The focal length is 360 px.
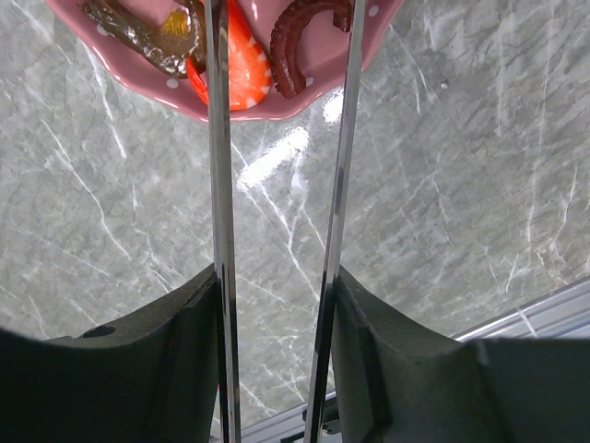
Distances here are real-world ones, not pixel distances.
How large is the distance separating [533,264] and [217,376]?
329 millimetres

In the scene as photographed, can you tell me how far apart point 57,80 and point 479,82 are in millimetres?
276

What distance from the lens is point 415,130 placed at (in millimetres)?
255

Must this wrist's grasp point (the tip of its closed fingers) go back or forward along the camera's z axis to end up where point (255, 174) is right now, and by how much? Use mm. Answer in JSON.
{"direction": "forward", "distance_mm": 127}

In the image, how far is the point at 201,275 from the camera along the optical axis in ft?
0.395

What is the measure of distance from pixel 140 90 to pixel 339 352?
0.623ft

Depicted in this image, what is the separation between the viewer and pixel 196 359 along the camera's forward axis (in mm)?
94

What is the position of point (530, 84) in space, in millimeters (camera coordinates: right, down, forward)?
(157, -92, 236)

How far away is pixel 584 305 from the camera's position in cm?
36.5

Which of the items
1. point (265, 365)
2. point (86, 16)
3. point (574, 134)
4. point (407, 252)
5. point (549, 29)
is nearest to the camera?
point (86, 16)

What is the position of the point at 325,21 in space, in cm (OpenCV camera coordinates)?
(1.8, -11.5, 20.4)

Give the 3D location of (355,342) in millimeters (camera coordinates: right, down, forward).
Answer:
(14, 27, 82)

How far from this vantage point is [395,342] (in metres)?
0.069

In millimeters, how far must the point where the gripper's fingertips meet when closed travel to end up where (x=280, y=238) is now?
164

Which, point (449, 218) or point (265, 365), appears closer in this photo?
point (449, 218)

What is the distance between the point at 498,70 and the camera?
0.231m

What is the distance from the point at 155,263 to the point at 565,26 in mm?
349

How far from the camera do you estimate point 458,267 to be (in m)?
0.335

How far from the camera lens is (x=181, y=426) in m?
0.084

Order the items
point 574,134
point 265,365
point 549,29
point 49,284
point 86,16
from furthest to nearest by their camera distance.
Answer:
point 265,365
point 49,284
point 574,134
point 549,29
point 86,16

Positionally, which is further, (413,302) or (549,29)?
(413,302)

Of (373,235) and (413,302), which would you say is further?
(413,302)

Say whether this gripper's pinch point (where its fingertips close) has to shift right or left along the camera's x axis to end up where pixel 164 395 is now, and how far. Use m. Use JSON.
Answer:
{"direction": "left", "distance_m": 0.020}

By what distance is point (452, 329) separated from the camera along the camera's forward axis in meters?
0.391

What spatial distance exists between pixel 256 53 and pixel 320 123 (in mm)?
67

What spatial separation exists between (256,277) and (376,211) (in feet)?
0.418

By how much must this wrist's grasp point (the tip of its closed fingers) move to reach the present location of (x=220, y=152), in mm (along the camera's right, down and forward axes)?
(-19, -42, -25)
